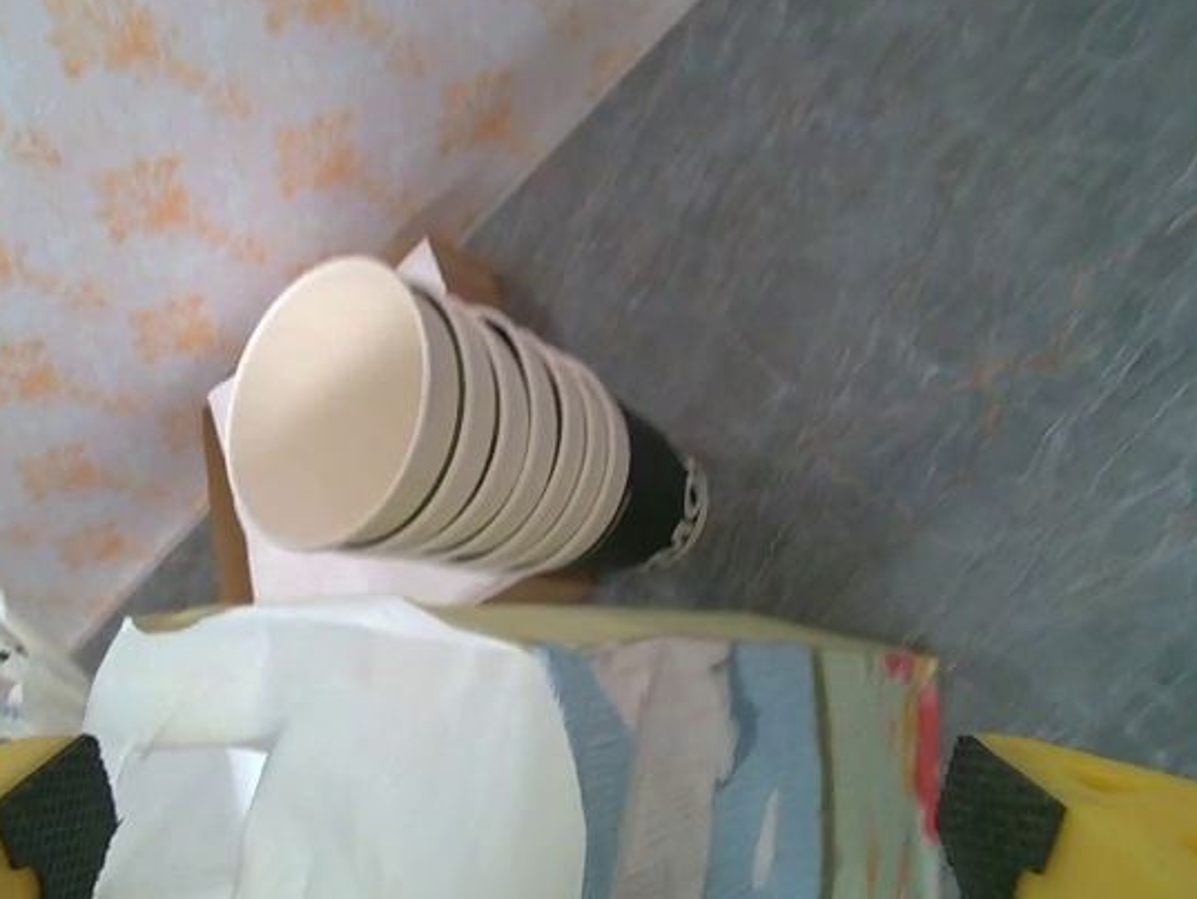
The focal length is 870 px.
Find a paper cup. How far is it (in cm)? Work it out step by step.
Position in the image: (344, 409)
Opposite edges: (333, 544), (355, 257)
Size in pixels = sqrt((355 - 333)^2 + (544 - 257)^2) = 288 px
Physical size: about 8.6 cm
Depth = focal length * physical size / size in pixels = 870 * 8.6 / 288 = 26.0 cm
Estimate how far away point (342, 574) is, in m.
0.48
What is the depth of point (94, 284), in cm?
48.5
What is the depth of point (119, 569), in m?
0.68
